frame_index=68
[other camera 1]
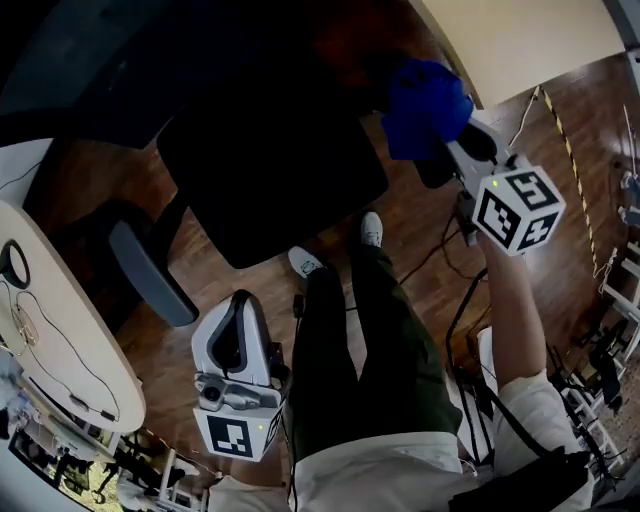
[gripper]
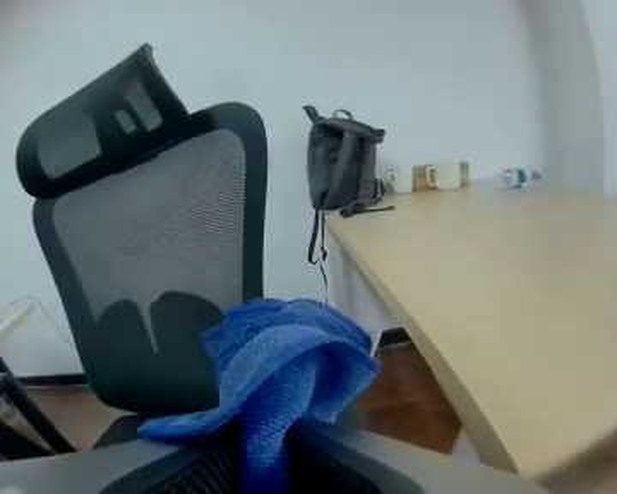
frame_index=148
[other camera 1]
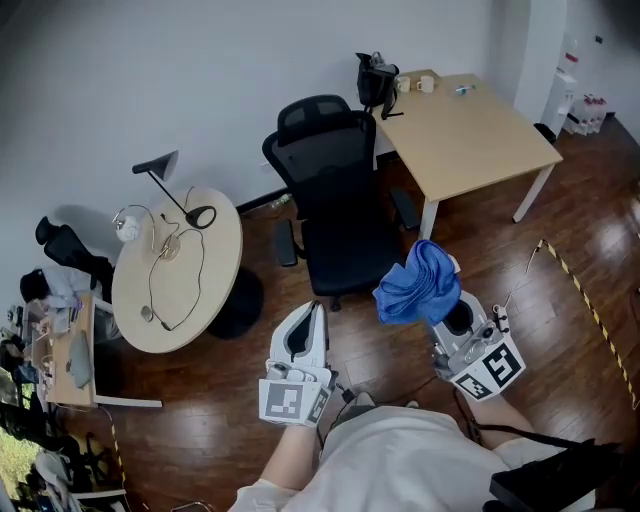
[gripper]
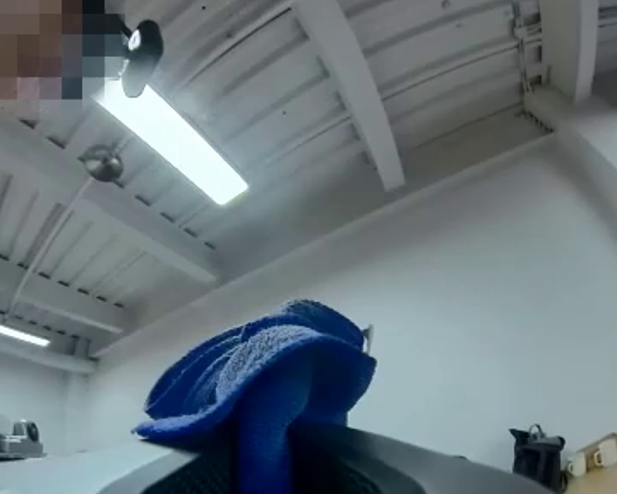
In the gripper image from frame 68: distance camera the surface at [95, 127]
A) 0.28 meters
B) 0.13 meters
A
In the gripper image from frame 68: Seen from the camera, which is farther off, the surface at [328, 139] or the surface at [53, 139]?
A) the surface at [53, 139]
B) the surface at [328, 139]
B
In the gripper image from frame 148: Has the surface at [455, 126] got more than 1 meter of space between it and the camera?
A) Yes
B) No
A
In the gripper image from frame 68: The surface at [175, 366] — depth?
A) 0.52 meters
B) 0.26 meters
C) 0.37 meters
C
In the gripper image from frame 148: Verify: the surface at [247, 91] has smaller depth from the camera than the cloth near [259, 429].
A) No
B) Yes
A
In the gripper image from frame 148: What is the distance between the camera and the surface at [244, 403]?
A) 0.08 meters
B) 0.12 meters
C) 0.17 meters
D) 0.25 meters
A
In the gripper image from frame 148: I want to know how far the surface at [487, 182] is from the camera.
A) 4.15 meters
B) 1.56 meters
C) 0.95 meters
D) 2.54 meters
B
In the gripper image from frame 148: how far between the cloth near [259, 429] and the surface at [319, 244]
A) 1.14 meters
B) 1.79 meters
B
